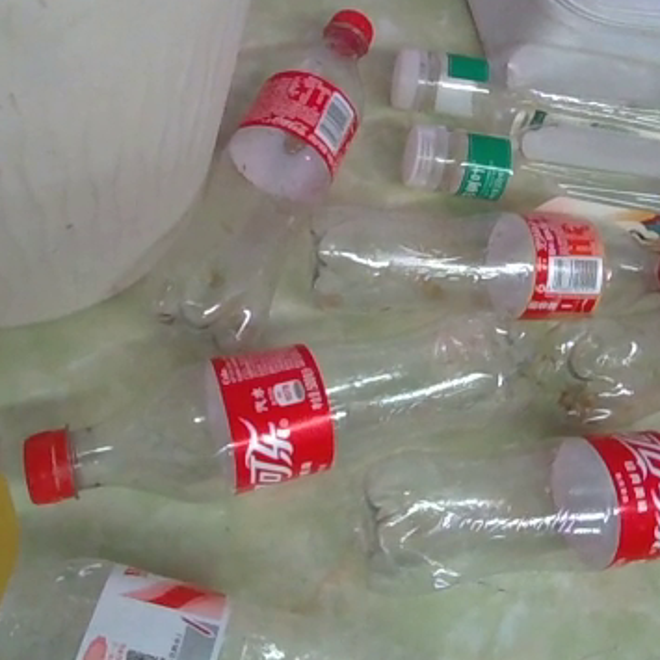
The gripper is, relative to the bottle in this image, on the left.
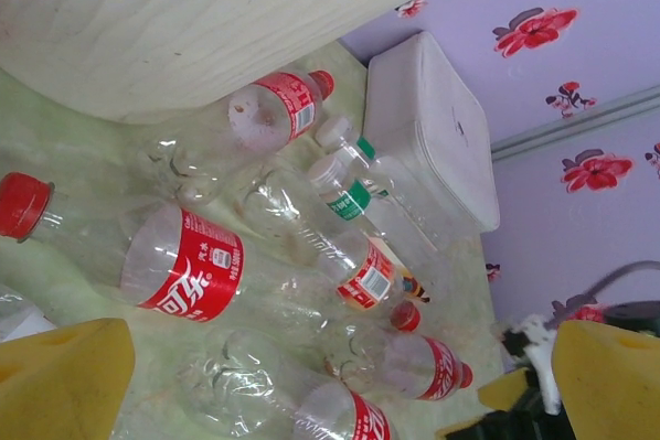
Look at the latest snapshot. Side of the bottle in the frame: left.
